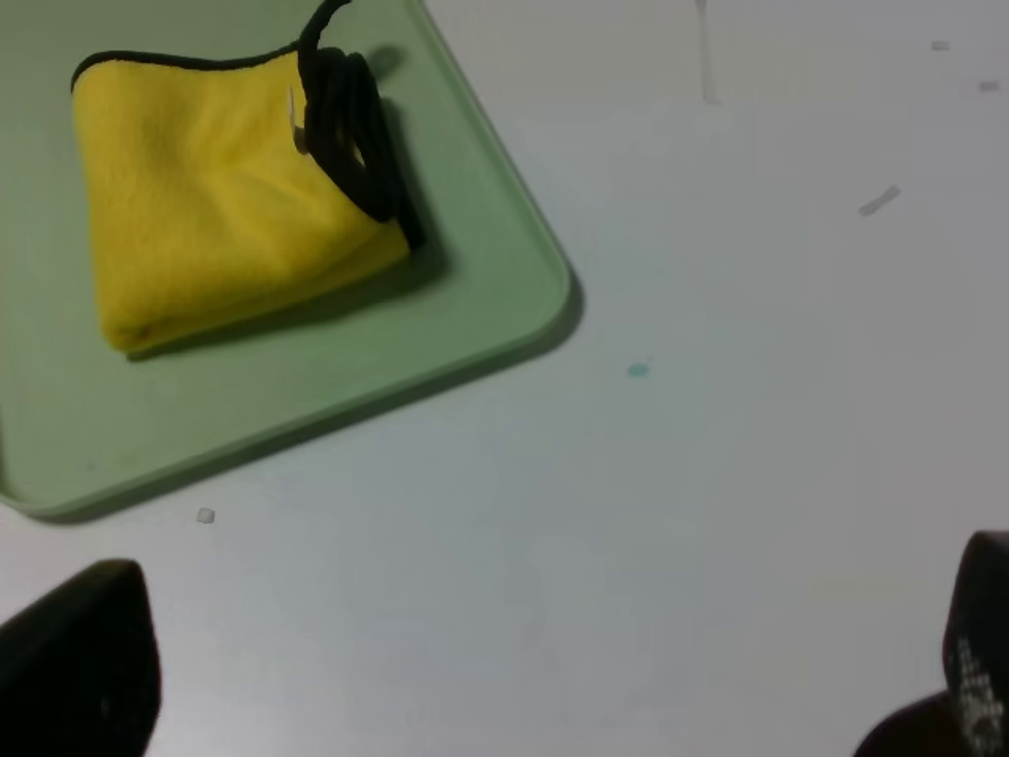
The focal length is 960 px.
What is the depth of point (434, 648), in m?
0.366
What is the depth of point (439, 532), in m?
0.390
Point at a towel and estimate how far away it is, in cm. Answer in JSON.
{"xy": [219, 196], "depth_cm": 44.1}
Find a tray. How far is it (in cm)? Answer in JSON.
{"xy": [472, 237], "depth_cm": 47.0}
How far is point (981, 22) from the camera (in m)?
0.519
